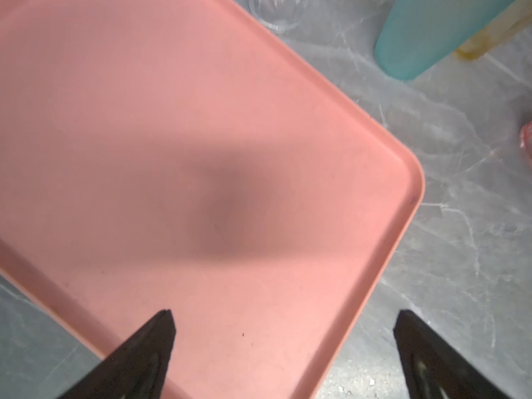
Input: Lateral offset direction of the salmon-pink tray @ (179, 176) relative to the TCP: left or right?
Output: Left.
Input: How far is the salmon-pink tray @ (179, 176) from where the picture was taken?
Output: 20.3 centimeters.
Input: In its own camera frame, must the tool tip rise or drop to point straight at the tall teal translucent tumbler @ (446, 4)?
Output: Up.
Input: By how much, and which way, is the tall teal translucent tumbler @ (446, 4) off to the side of the gripper?
Output: Right: 11.6 centimeters.
